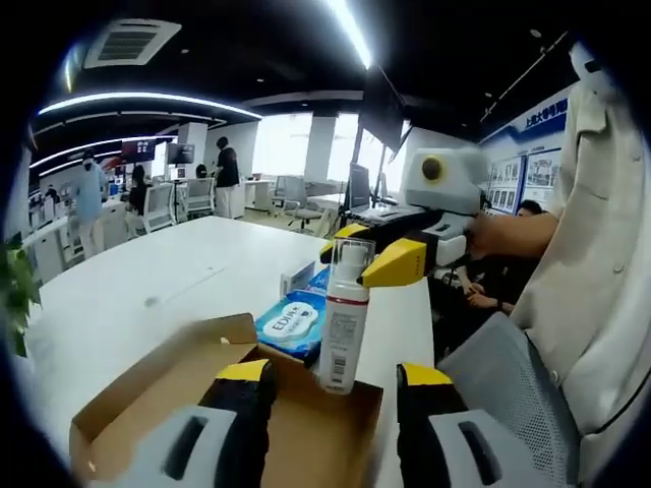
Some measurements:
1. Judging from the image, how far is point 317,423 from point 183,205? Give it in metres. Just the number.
3.34
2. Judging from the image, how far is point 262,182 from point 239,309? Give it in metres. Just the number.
4.41
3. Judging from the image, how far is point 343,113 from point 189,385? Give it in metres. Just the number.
4.90
